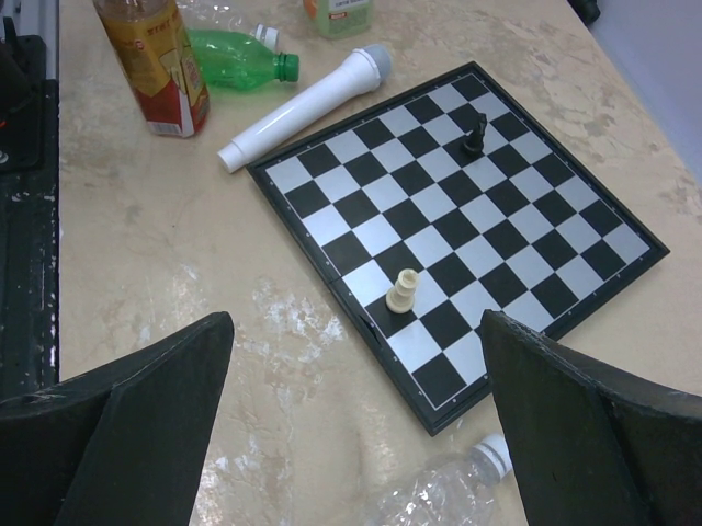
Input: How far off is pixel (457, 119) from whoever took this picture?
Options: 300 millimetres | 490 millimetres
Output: 490 millimetres
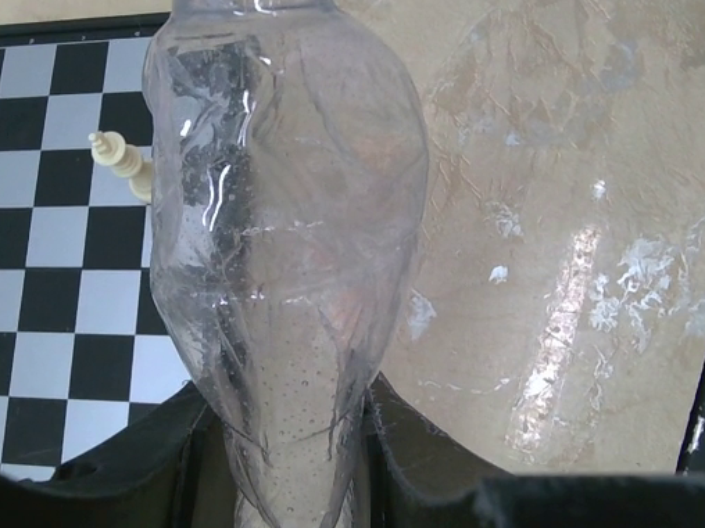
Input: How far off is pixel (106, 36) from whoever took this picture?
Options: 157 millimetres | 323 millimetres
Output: 323 millimetres
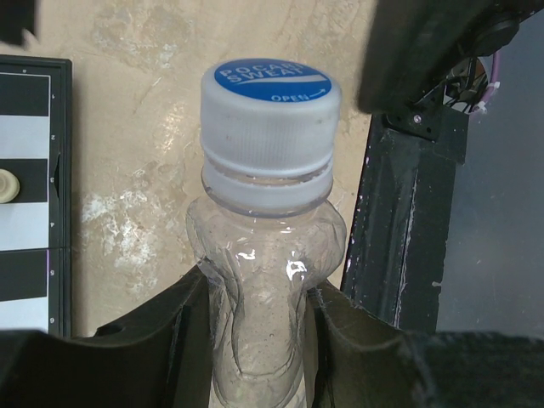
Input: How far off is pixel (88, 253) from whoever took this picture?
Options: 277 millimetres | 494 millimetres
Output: 277 millimetres
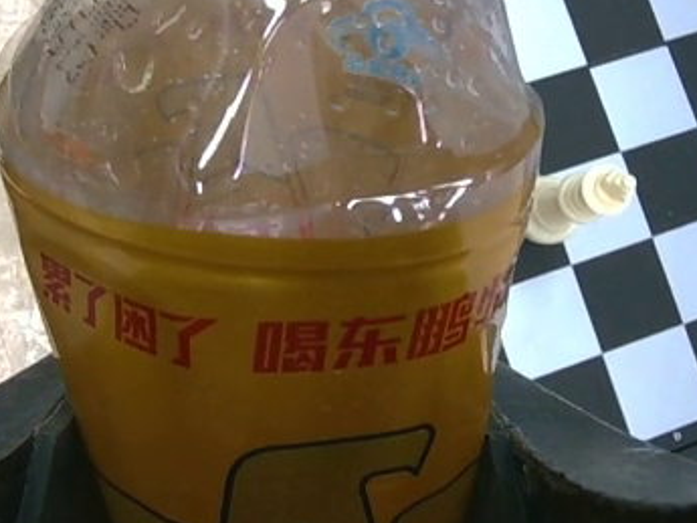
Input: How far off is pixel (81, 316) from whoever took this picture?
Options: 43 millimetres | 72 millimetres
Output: 72 millimetres
